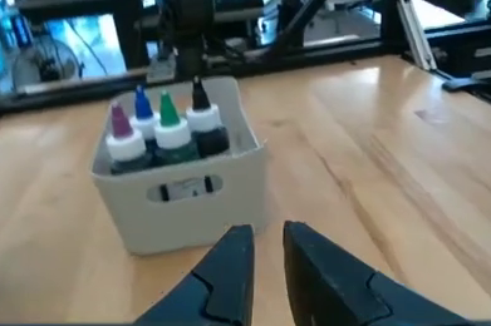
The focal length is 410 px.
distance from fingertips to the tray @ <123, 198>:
21.4 centimetres.
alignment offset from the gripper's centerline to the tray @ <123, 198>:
Left by 8.8 centimetres, down by 7.4 centimetres.
